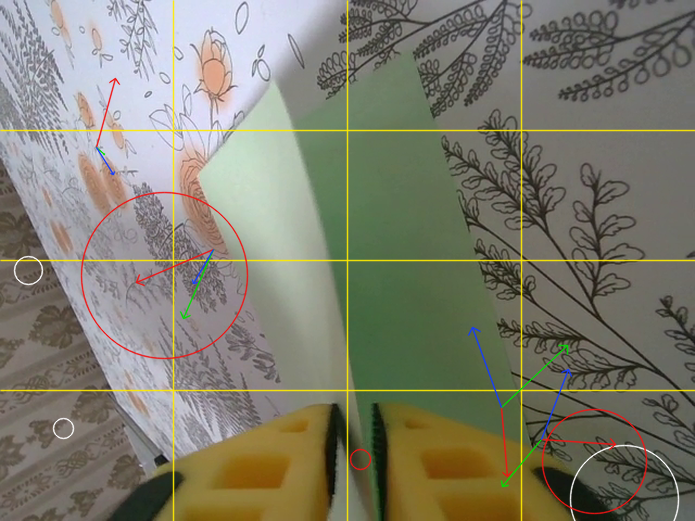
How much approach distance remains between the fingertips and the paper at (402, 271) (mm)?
Roughly 12 millimetres.
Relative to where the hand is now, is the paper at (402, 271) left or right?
I'd say right.
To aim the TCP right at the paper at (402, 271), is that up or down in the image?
It has to go up to point at the paper at (402, 271).
